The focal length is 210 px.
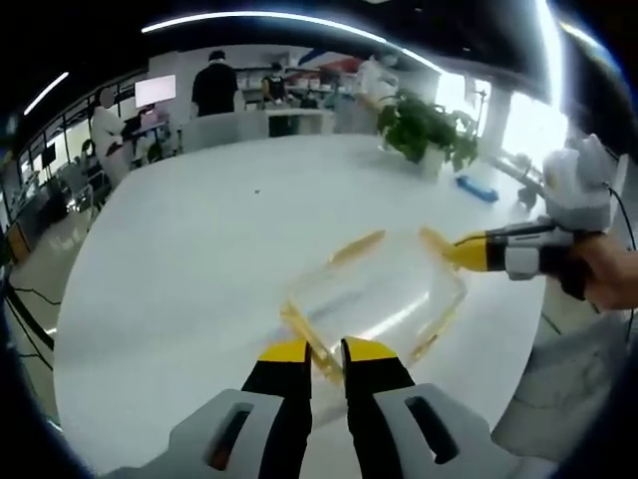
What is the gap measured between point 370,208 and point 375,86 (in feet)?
4.253

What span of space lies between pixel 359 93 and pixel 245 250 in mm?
1479

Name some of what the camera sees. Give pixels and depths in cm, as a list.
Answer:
- container (374, 299): 23.7 cm

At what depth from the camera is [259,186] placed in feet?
1.593

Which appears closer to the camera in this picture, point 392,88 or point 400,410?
point 400,410

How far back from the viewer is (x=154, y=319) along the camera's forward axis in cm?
18.7

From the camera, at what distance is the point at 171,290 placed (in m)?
0.226

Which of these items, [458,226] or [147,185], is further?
[147,185]

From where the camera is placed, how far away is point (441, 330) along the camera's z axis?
211 millimetres

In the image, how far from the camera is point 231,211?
1.282 ft

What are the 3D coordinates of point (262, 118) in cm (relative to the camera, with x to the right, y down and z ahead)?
(-30.6, -60.0, 88.5)

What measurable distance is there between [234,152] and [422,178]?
28.54 inches

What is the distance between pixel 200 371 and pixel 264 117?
105.6 cm

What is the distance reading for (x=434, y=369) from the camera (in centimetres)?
17.4

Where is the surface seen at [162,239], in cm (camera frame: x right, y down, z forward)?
(-29.6, -0.1, 30.4)

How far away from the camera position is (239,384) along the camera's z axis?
0.507ft

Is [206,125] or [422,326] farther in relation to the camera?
[206,125]

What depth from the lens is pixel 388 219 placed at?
15.97 inches
